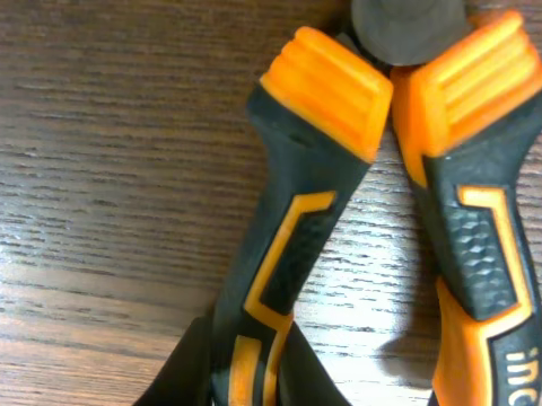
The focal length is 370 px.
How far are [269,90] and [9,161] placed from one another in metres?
0.062

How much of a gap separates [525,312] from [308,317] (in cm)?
4.6

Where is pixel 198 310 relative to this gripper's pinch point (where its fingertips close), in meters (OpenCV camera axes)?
(-0.012, -0.006, 0.002)

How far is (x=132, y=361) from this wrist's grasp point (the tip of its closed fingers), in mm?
36

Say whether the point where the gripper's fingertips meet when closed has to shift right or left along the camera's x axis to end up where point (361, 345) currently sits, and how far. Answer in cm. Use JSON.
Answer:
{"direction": "right", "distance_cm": 3.2}

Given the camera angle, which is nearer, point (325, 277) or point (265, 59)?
point (265, 59)

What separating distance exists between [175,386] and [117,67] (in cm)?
6.0

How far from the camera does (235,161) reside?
79mm

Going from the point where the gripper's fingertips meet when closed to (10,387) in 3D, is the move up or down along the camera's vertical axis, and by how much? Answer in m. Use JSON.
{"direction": "down", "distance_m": 0.024}

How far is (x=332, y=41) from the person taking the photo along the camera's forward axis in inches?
2.42

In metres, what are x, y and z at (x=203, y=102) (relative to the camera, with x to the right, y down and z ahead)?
(-0.014, -0.020, 0.073)

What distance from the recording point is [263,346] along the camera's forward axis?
76 millimetres

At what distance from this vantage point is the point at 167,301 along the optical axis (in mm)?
95

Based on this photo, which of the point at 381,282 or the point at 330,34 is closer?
the point at 330,34

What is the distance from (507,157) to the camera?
65mm

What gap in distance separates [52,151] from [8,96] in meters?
0.014

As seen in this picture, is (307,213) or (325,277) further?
(325,277)

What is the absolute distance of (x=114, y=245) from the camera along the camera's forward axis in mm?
88

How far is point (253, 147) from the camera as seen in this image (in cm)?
7.8

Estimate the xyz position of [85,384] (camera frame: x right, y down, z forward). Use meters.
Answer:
(-0.058, 0.056, 0.109)

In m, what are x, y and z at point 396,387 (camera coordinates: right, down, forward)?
(0.036, 0.054, 0.109)

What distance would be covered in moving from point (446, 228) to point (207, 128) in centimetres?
5.1

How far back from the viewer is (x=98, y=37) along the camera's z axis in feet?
0.223

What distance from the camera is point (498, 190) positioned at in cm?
6.8

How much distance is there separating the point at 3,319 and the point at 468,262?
11.8 cm
